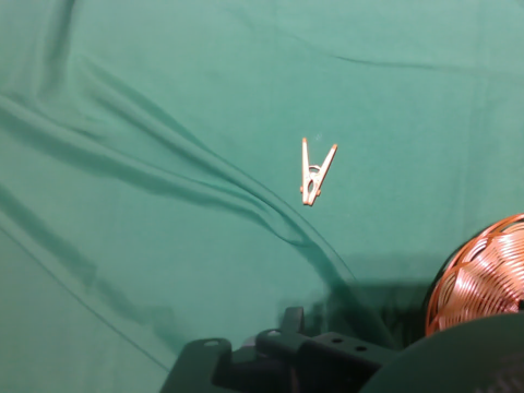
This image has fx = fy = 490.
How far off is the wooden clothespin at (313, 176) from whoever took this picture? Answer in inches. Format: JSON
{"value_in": 16.6}
